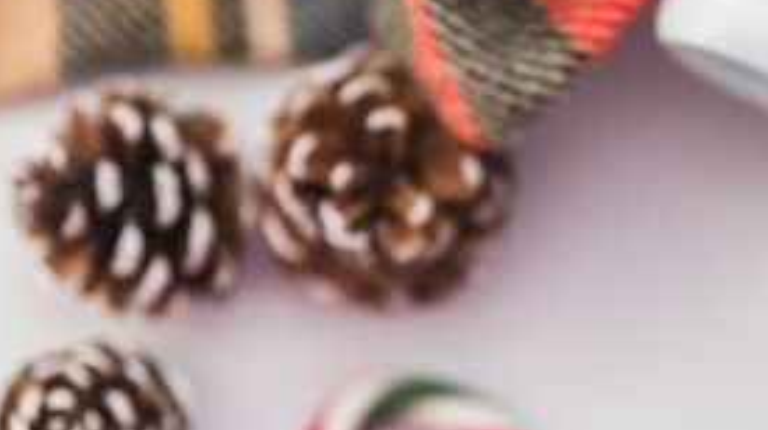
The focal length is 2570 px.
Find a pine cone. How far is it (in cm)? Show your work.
Position in the image: (375, 185)
Opposite edges: (291, 87), (459, 283)
Size in pixels = √((459 − 291)² + (283 − 87)²) = 258 px
Real size ≈ 3.9 cm
Distance from the camera = focal length × real size / size in pixels = 2570 × 3.9 / 258 = 38.8 cm
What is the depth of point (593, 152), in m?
0.412
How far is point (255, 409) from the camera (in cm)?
40.8
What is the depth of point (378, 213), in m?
0.388
